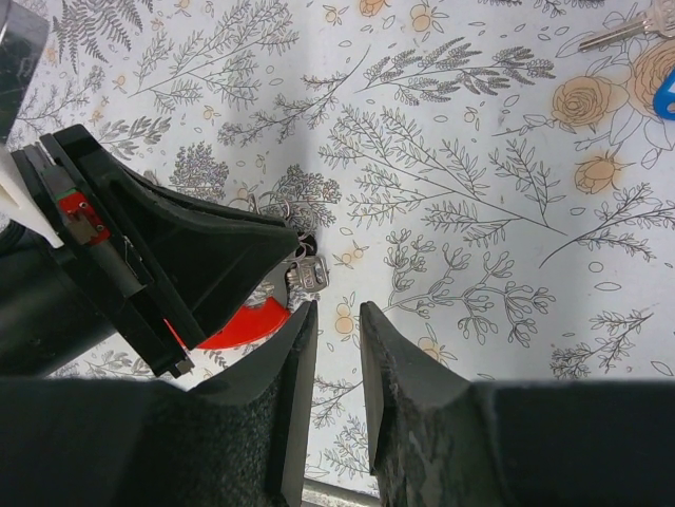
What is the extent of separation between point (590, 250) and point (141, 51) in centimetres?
37.2

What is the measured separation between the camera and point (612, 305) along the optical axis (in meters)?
0.21

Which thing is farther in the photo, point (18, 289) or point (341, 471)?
point (341, 471)

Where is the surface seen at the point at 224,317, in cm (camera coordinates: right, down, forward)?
(-6.1, 3.1, 21.5)

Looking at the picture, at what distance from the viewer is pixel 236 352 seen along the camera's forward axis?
0.31 m

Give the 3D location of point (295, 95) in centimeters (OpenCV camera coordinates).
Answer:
(-3.2, -11.3, 28.7)

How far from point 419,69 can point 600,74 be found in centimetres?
9.8

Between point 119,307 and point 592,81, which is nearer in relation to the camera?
point 119,307

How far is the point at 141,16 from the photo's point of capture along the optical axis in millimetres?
349

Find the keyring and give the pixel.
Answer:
(247, 322)

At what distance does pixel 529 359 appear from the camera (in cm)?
22.6

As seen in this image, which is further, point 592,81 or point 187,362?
point 592,81

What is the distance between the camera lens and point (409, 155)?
254mm

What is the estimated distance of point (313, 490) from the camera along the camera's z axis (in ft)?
0.92

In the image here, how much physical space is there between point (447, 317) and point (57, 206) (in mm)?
198

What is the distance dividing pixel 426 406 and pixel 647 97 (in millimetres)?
238

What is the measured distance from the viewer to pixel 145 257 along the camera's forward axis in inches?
6.30

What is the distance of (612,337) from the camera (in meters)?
0.21
